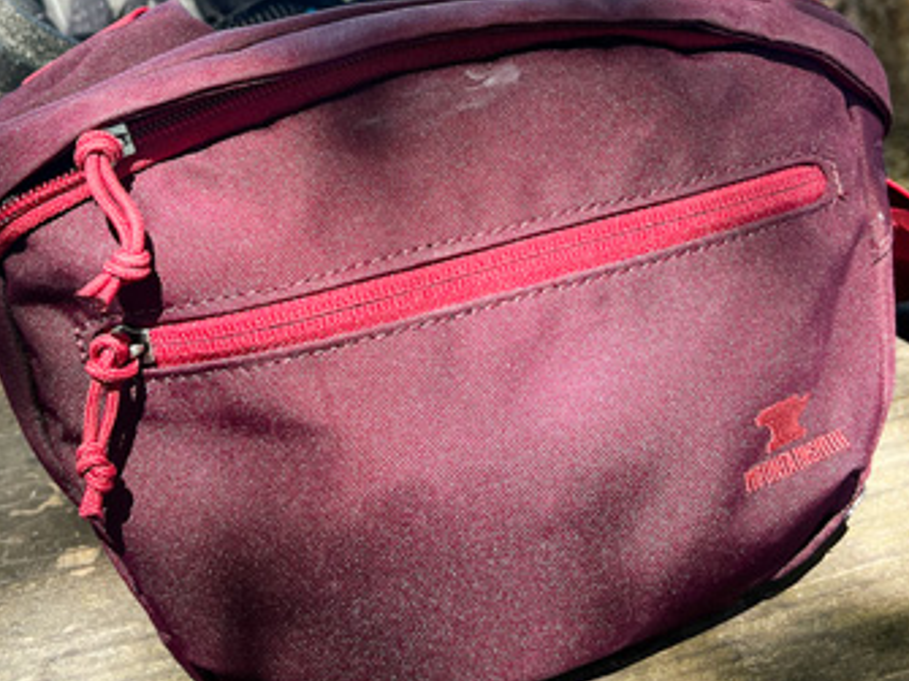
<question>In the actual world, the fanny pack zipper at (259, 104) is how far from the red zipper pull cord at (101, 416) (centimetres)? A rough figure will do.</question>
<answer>9cm</answer>
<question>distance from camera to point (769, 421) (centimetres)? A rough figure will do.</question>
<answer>46cm</answer>
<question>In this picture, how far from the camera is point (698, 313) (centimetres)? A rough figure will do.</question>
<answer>45cm</answer>
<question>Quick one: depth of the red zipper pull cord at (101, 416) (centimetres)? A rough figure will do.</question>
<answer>43cm</answer>
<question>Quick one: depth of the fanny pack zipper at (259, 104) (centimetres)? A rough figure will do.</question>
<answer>44cm</answer>
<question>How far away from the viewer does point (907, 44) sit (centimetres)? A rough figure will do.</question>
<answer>95cm</answer>
